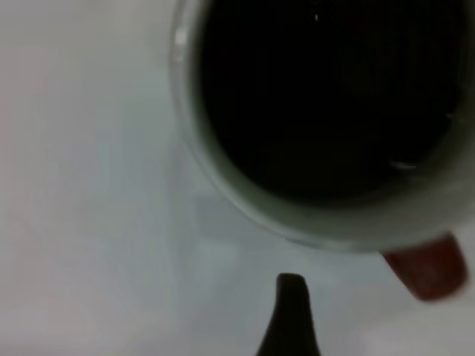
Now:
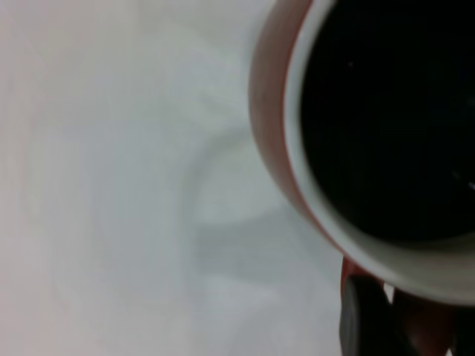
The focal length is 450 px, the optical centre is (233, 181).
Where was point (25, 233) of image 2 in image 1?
out of view
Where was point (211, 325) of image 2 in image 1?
[130, 186]
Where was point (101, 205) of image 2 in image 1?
out of view
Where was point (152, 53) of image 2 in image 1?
out of view
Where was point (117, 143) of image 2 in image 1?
out of view
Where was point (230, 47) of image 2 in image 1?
out of view
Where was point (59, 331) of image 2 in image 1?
out of view
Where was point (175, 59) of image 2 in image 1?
out of view
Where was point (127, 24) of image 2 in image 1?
out of view
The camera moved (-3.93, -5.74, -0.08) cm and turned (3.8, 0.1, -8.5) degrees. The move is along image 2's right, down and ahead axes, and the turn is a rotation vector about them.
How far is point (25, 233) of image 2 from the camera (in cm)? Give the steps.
Match in image 1: out of view, so can't triangulate
Estimated depth ≈ 20.2 cm
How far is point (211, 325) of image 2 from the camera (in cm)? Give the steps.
Match in image 1: (130, 186)
Lens distortion: small
Corrected for the turn = (130, 186) rotated by (-3.8, -0.1, 8.5) degrees = (127, 200)
Shift in y = 200 - 325 = -125 px
Pixels from centre = 200 - 181 = 19 px
Depth = (focal length · move down - pixels from centre · move ahead) / shift = (450 · (-5.74) - 19 · (-0.08)) / (-125) = (-2583 - (-1.52)) / (-125) = -2581.48 / (-125) = 20.7 cm
